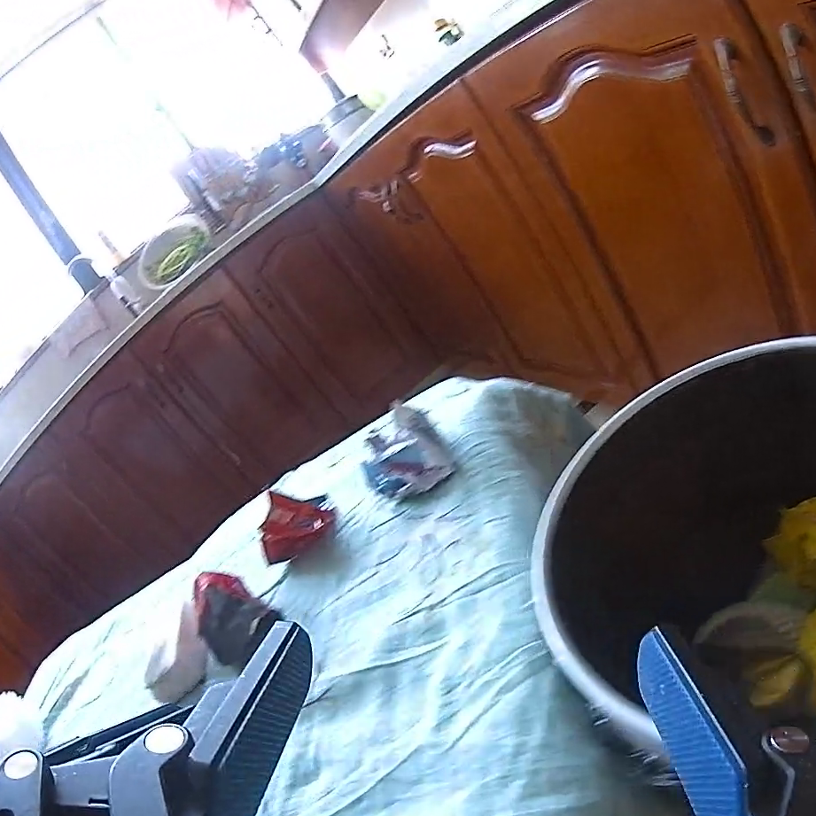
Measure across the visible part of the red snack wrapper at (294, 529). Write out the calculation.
Real size ~ 4.7 cm
Opposite edges: (261, 526), (324, 532)
Apparent size = sqrt((324 - 261)**2 + (532 - 526)**2) = 63 px
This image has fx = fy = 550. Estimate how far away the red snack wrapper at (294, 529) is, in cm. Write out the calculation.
Depth = focal length * real size / apparent size = 550 * 4.7 / 63 = 41.0 cm
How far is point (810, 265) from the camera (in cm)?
45.6
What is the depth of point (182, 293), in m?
1.319
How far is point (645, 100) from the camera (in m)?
0.457
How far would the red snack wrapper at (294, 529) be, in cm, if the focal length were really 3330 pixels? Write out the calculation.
Depth = focal length * real size / apparent size = 3330 * 4.7 / 63 = 248.4 cm
